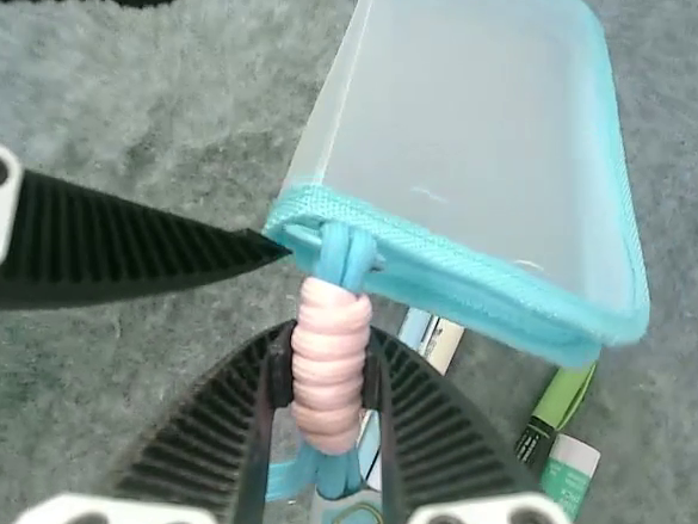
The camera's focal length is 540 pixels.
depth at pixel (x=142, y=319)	9.5 inches
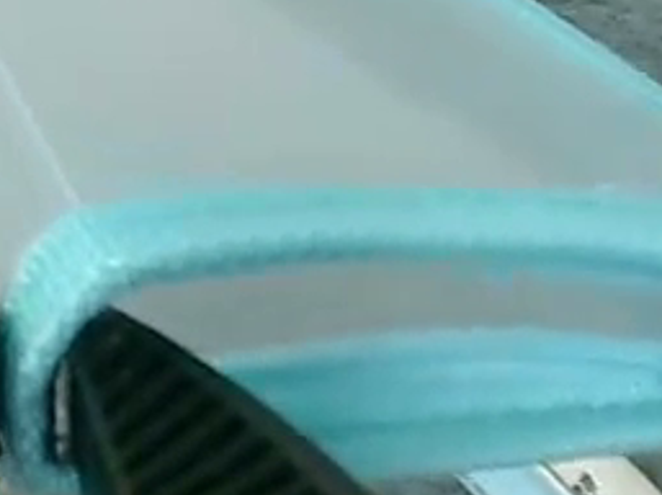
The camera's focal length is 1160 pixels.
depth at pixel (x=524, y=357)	6.2 inches
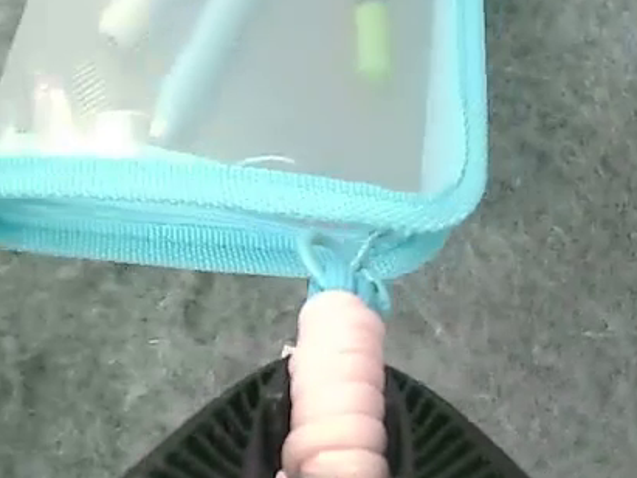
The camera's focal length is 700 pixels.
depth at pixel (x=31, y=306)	11.4 inches
